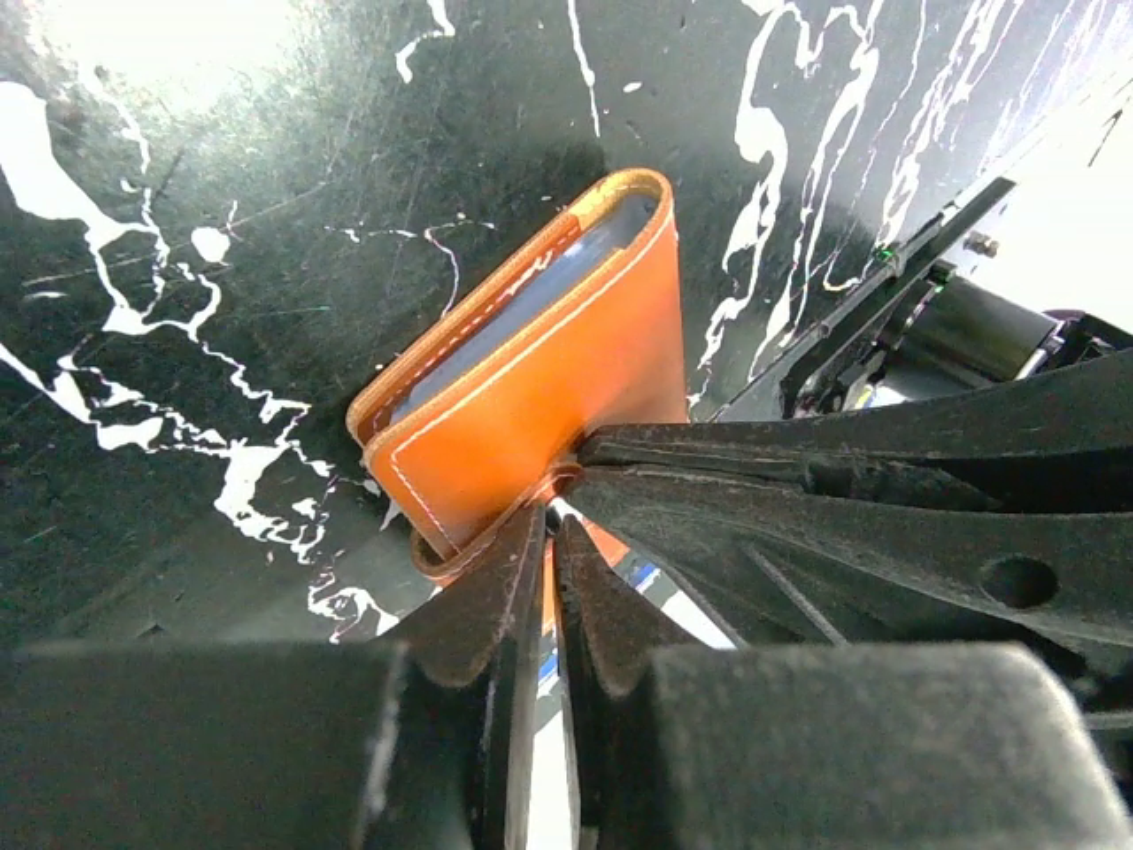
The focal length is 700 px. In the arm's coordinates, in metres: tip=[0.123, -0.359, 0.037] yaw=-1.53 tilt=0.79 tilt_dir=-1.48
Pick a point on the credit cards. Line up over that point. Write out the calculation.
Credit cards: pixel (533, 307)
Where the gripper would land: (482, 465)
Error right in the image ~ 0.011 m
Error up in the image ~ 0.043 m
Image right, in the arm's axes = (cos(yaw), sin(yaw)) = (cos(-1.53), sin(-1.53)) = (0.041, -0.999)
Image up, in the arm's axes = (-sin(yaw), cos(yaw)) = (0.999, 0.041)
Move = error right * image right + error up * image up = 0.011 * (0.041, -0.999) + 0.043 * (0.999, 0.041) = (0.043, -0.009) m
Goal = tip + move = (0.123, -0.359) + (0.043, -0.009) = (0.166, -0.368) m
Length of the move = sqrt(0.043**2 + (-0.009)**2) = 0.044 m
Lined up before the move (within 0.02 m)? 0.044 >= 0.02, so no
